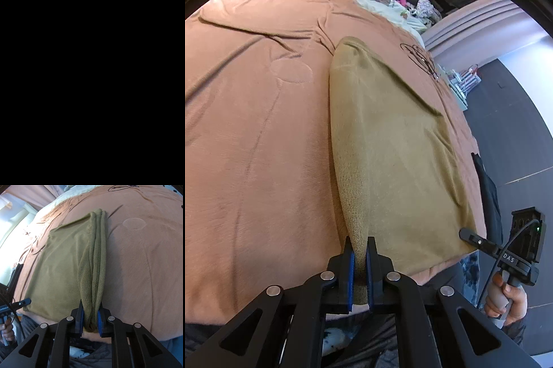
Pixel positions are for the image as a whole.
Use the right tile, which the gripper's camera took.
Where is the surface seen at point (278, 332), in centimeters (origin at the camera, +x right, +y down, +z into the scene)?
(-3.3, 5.5, 4.0)

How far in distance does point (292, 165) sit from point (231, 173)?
0.048m

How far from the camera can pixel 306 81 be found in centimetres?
16.5

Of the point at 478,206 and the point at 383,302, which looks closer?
the point at 383,302

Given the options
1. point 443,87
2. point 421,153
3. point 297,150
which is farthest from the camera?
point 443,87

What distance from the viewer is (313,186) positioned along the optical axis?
0.134 metres

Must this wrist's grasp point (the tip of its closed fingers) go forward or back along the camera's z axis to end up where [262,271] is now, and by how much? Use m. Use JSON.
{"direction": "back", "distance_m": 0.042}

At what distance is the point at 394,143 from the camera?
21.5 cm

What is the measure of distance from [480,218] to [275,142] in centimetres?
50.1

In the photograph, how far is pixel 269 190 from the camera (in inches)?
4.26

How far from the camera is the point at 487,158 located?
1349 millimetres

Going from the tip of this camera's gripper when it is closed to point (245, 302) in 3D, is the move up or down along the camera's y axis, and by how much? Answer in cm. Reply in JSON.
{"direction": "down", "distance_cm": 3.0}

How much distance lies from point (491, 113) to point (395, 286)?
1910 mm

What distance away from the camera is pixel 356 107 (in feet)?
0.532

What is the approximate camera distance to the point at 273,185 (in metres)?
0.111

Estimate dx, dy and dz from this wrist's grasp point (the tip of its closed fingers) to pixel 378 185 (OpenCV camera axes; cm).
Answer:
(1.8, -4.2, 4.4)

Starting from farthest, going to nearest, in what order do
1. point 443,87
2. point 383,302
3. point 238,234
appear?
1. point 443,87
2. point 238,234
3. point 383,302

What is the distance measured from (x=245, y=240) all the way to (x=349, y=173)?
0.089m

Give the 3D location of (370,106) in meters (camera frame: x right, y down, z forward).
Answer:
(0.003, -0.099, 0.207)

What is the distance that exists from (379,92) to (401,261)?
22.8 centimetres

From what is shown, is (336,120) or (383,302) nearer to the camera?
(383,302)

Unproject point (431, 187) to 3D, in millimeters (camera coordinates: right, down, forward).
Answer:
(90, 5, 238)

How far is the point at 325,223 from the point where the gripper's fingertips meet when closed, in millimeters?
29

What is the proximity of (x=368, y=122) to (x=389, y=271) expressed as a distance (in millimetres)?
161

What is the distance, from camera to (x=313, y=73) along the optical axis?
0.583 feet

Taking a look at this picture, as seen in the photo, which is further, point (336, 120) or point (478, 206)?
point (478, 206)

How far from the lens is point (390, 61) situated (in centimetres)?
37.5
